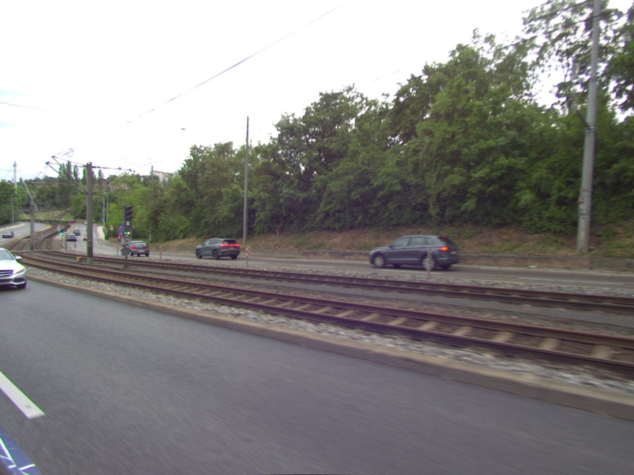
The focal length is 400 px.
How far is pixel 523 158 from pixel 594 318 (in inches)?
560

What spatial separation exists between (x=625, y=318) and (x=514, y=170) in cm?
1433

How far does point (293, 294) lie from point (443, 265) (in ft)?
30.2

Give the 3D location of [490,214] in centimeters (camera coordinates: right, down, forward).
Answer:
(910, -116, 2101)

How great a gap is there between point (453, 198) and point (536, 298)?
45.8ft

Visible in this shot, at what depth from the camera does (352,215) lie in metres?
27.7

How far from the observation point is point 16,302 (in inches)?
398

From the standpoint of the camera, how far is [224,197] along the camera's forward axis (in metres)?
42.6

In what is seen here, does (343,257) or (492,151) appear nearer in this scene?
(492,151)

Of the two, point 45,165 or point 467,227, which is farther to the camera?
point 45,165

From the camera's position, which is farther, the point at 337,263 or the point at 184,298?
the point at 337,263

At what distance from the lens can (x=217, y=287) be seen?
41.3 ft

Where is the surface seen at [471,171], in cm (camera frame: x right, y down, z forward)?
(870, -360, 2249)

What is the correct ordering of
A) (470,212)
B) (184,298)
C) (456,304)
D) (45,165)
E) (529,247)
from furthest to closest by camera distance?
1. (45,165)
2. (470,212)
3. (529,247)
4. (184,298)
5. (456,304)

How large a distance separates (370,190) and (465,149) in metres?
7.30

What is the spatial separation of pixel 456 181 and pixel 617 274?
795cm

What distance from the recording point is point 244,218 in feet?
121

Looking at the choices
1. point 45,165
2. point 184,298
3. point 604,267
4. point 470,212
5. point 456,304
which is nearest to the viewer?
point 456,304

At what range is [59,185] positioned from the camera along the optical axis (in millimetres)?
24092

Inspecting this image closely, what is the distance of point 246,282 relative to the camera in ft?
43.3

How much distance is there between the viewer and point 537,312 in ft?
24.3

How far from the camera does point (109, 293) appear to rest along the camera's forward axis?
1053cm

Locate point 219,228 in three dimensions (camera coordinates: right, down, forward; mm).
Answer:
(-10510, -944, 42331)
